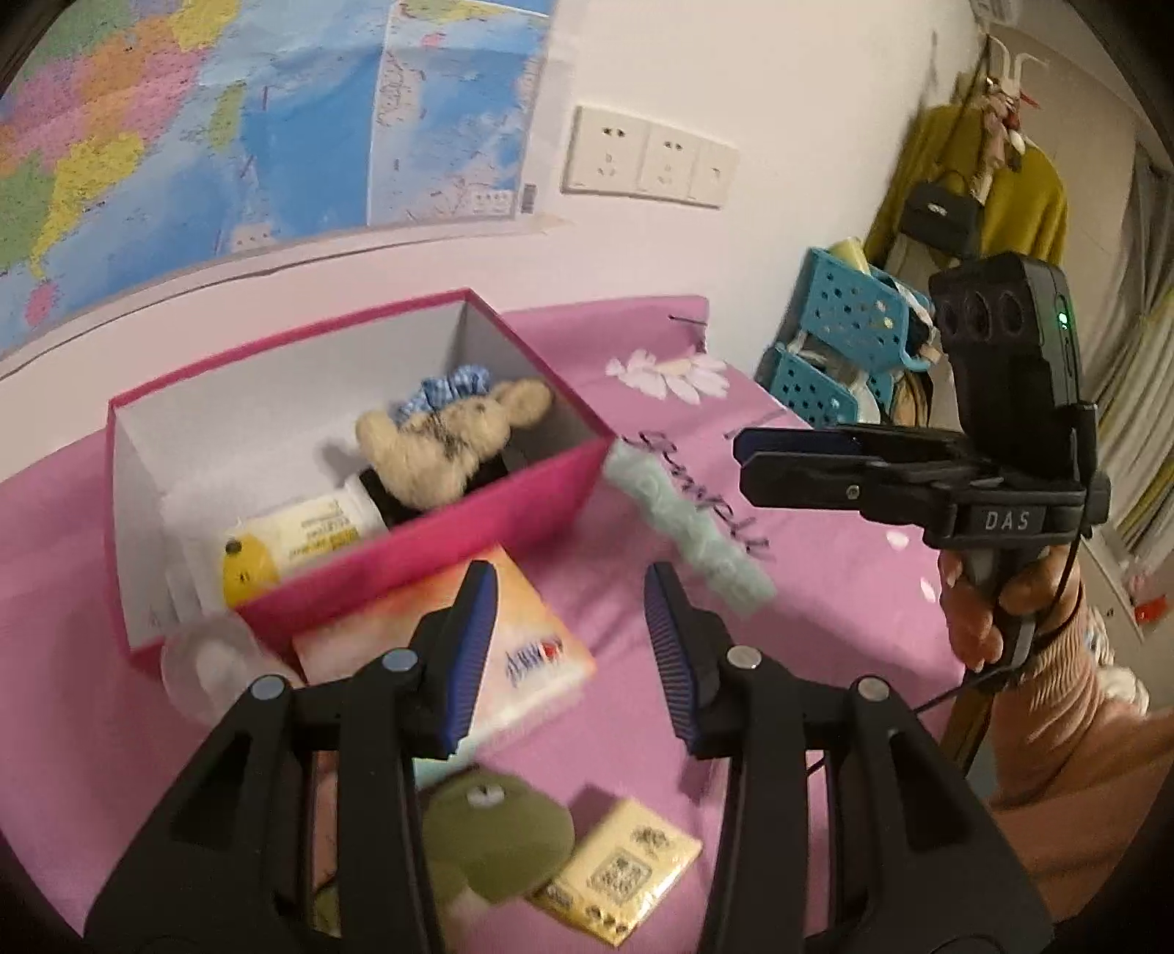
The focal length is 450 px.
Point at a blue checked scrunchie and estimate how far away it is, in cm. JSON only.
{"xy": [470, 379], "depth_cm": 30.7}
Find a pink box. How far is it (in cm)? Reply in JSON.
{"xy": [202, 455], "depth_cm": 24.8}
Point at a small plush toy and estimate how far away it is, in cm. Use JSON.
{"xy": [425, 461], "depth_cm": 23.9}
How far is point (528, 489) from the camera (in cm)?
22.9
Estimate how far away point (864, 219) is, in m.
0.767
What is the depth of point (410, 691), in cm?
7.1
